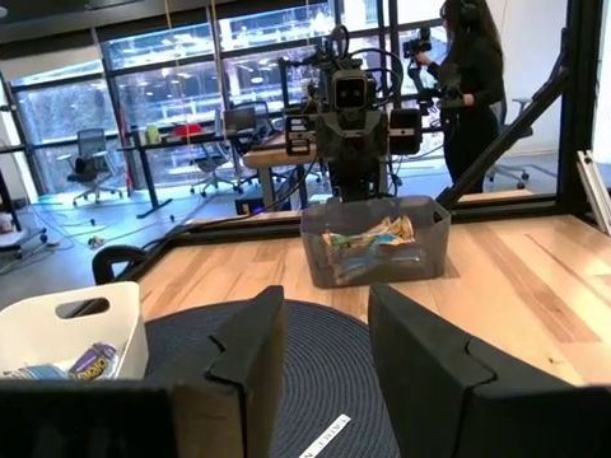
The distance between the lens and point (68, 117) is 463 centimeters.
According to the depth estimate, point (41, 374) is 35 centimeters from the camera.
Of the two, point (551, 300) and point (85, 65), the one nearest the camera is point (551, 300).
